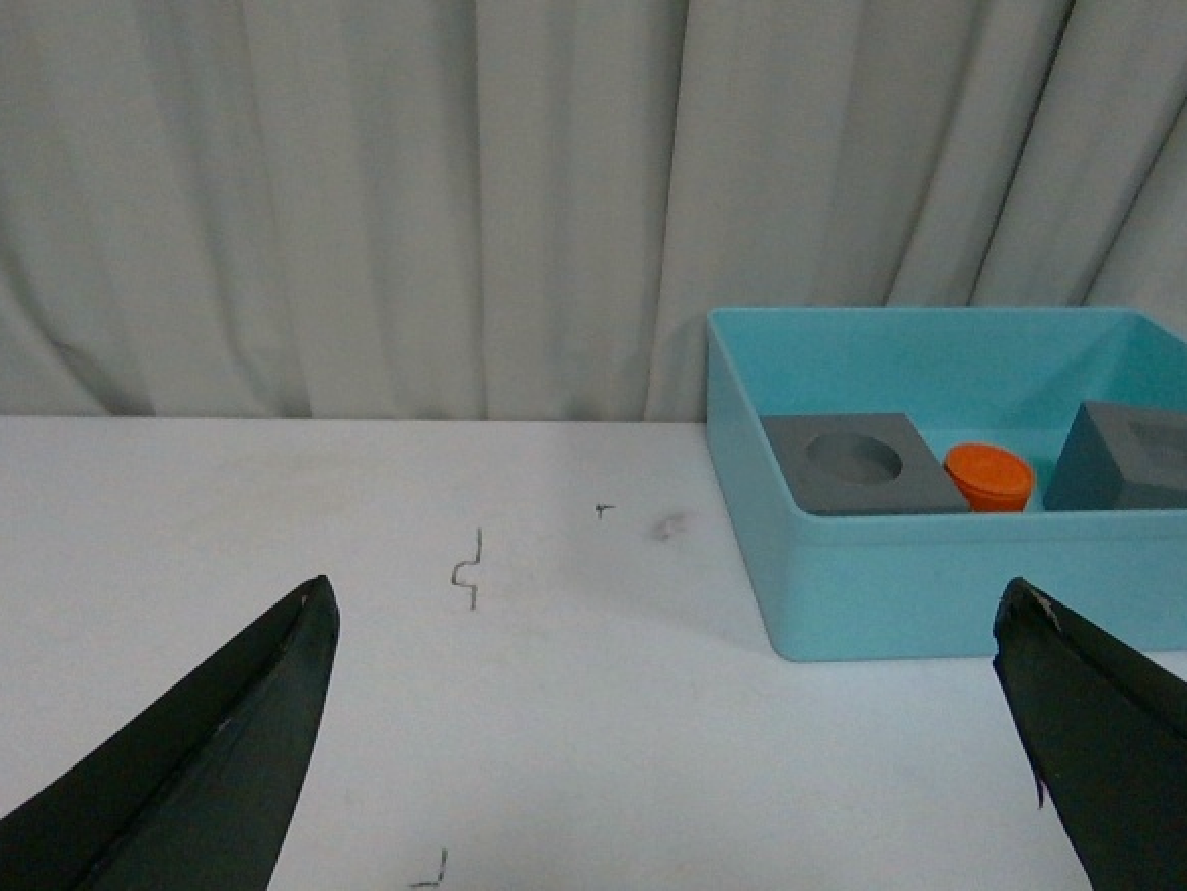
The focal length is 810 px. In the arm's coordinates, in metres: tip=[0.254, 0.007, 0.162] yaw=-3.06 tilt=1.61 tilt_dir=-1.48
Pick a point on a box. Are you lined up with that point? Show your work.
Box: pixel (908, 586)
Going straight down, the gripper lands: below the picture
Offset right in the picture ≈ 0.156 m
Offset up in the picture ≈ 0.223 m
Picture right, in the arm's axes = (cos(yaw), sin(yaw)) = (cos(-3.06), sin(-3.06)) = (-0.997, -0.082)
Picture up, in the arm's axes = (-sin(yaw), cos(yaw)) = (0.082, -0.997)
Move = offset right × picture right + offset up × picture up = 0.156 × (-0.997, -0.082) + 0.223 × (0.082, -0.997) = (-0.137, -0.235) m
New position = tip + move = (0.254, 0.007) + (-0.137, -0.235) = (0.117, -0.228) m
Distance to move = √((-0.137)² + (-0.235)²) = 0.272 m
Lined up (within 0.02 m)? 0.272 ≥ 0.02, so no
